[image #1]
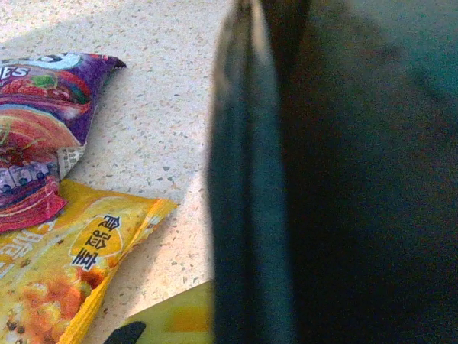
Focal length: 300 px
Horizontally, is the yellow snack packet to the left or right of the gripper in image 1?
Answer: left
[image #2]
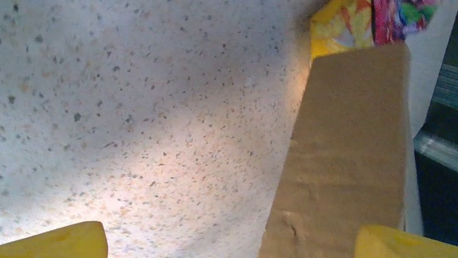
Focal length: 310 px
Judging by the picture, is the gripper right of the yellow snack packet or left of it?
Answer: left
